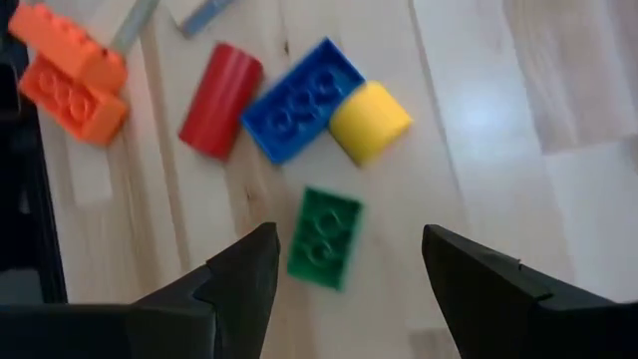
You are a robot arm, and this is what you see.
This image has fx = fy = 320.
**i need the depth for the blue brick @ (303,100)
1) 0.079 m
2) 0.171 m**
2

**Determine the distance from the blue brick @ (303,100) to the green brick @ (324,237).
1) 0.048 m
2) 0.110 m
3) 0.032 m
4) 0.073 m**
4

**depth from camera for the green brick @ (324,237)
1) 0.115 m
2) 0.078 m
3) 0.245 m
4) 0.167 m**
4

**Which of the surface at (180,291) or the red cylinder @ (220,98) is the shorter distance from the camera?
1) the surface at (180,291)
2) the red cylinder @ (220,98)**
1

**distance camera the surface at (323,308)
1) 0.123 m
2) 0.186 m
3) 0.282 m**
2

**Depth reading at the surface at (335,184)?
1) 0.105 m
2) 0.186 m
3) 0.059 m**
2

